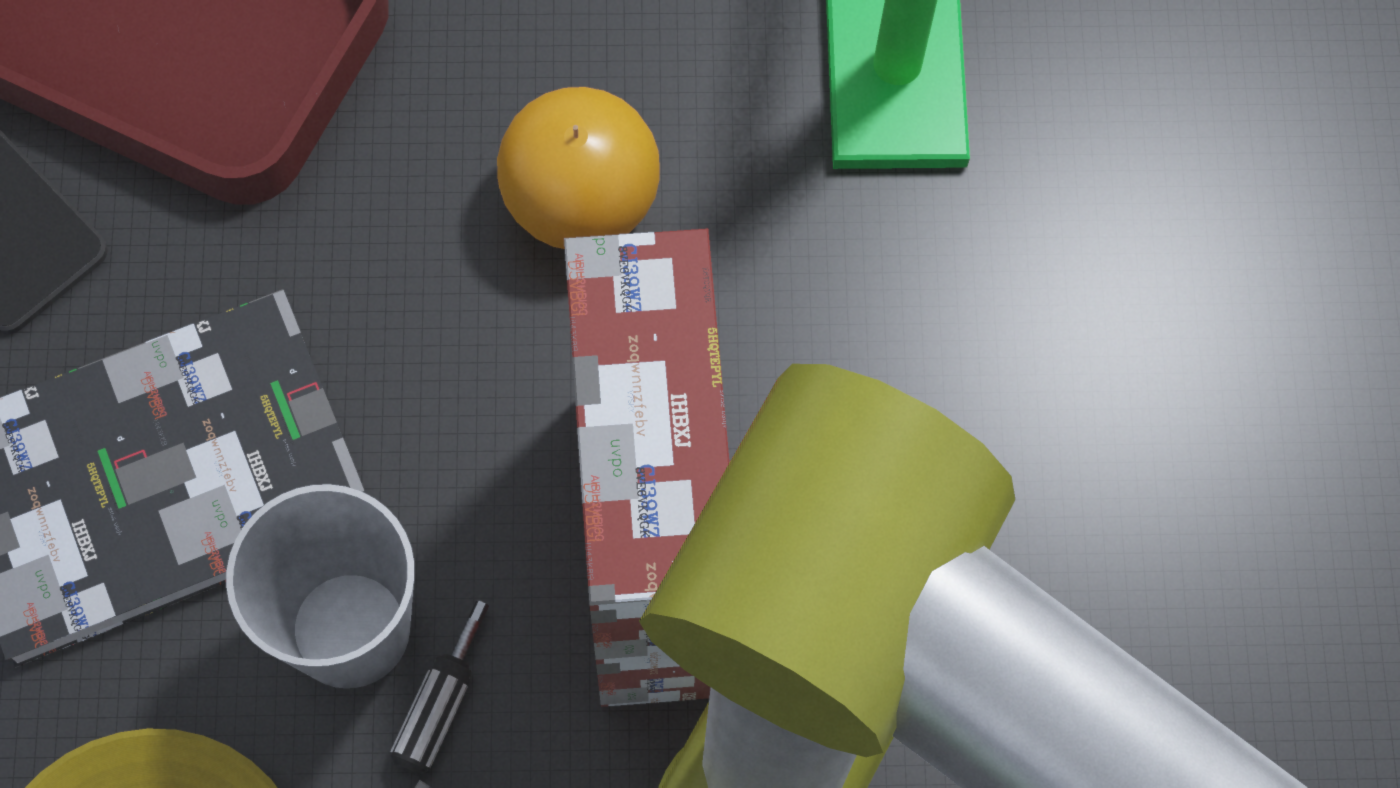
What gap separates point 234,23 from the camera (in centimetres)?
125.5

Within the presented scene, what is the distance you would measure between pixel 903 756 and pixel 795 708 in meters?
0.51

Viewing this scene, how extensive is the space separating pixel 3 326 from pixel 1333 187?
0.70m

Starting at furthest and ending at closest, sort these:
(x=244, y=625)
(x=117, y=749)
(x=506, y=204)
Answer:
(x=506, y=204) → (x=117, y=749) → (x=244, y=625)

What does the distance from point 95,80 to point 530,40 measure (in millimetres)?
234

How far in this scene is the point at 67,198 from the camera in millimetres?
1223

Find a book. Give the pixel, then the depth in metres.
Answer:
(153, 472), 1.155 metres

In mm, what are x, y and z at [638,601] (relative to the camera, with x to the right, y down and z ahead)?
(-25, 85, 945)

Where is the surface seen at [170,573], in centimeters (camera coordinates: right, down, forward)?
(-26.0, 8.8, 113.8)

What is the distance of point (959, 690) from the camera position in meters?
0.62

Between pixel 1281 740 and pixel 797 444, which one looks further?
pixel 1281 740

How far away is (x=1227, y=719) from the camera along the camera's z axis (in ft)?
3.75

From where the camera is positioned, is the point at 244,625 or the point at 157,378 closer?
the point at 244,625

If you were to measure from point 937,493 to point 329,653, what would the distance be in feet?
1.91

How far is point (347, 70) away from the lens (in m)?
1.23

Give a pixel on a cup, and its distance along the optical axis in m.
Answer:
[325, 584], 1.152 m

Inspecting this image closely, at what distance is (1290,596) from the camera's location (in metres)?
1.16

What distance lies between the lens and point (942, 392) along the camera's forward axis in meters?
1.20

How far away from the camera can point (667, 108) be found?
124.6 cm
